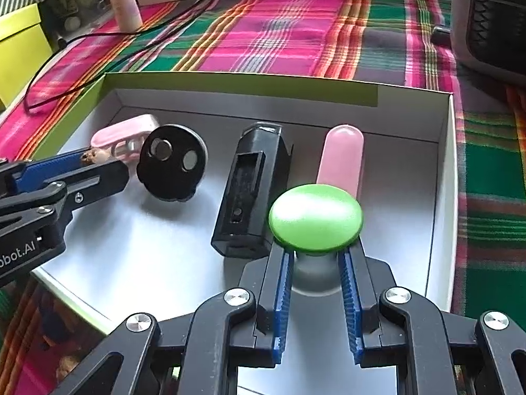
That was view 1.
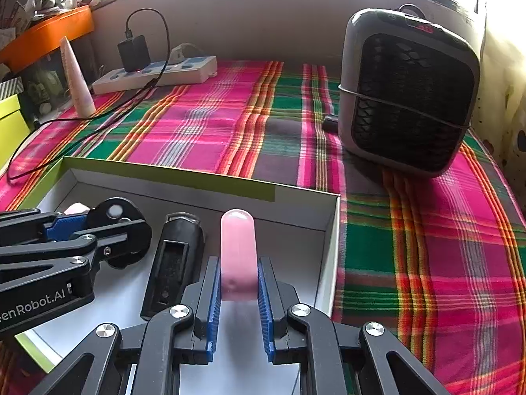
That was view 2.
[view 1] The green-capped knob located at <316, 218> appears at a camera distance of eleven centimetres.
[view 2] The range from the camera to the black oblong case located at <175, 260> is thirteen centimetres.
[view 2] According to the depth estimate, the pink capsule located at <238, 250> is twelve centimetres from the camera.
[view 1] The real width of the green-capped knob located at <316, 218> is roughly three centimetres.
